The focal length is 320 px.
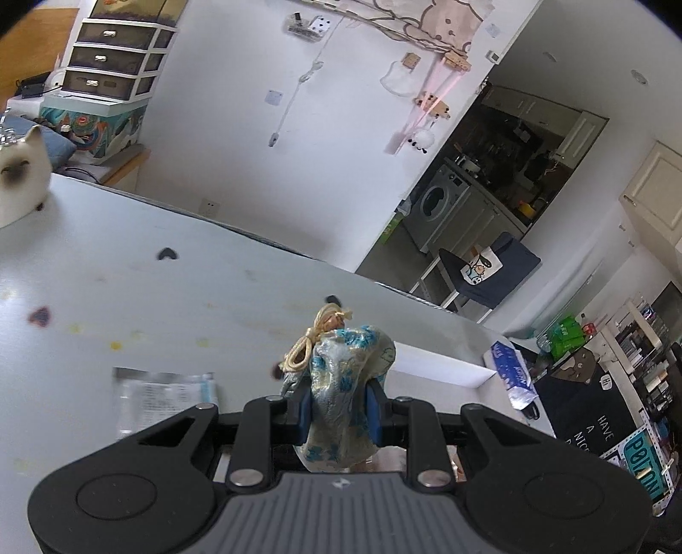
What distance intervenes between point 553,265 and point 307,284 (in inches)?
70.38

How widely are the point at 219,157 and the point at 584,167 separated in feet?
6.983

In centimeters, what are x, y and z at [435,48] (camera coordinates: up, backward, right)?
(96.4, -82.8, 35.2)

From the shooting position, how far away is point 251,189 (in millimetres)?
1230

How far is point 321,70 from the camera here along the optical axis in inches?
35.94

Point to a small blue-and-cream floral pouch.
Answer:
(341, 384)

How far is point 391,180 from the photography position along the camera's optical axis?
4.130 ft

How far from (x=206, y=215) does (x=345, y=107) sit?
0.752 meters

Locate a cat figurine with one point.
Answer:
(19,179)

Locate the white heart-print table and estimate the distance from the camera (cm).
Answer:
[128, 264], 34.1 cm

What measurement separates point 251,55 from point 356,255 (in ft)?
3.383

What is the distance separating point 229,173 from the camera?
1.165 meters

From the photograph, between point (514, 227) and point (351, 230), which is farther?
point (514, 227)

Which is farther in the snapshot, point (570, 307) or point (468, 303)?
point (468, 303)

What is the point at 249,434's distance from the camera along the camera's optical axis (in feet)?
0.260

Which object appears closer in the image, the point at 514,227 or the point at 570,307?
the point at 570,307

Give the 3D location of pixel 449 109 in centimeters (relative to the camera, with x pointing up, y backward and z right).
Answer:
(80.6, -102.7, 43.5)

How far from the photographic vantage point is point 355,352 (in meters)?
0.139

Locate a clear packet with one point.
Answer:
[164,396]

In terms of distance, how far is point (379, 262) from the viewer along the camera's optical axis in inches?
96.32

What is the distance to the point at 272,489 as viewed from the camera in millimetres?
58
